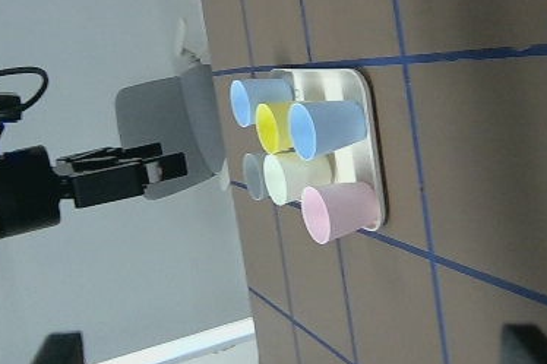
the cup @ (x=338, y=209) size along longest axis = 0.104 m
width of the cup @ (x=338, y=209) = 0.066 m
